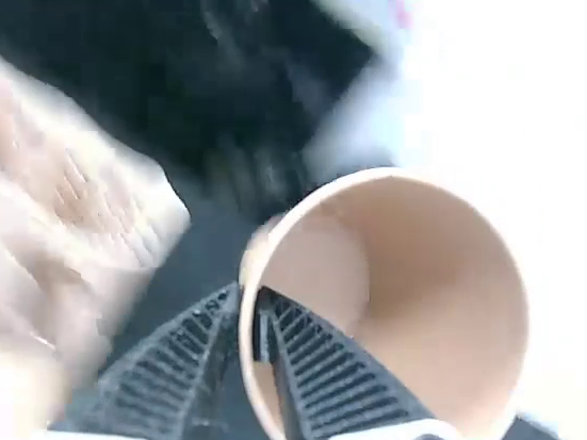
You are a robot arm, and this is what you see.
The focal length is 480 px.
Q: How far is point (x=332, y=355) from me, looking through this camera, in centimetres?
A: 10.1 centimetres
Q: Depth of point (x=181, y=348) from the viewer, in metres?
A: 0.101 metres
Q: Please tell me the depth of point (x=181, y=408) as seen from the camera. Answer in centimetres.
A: 8.6 centimetres
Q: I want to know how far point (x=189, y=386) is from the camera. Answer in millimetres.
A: 92 millimetres
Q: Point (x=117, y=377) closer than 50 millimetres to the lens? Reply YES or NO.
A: NO
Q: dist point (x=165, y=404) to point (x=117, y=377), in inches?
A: 0.5 inches
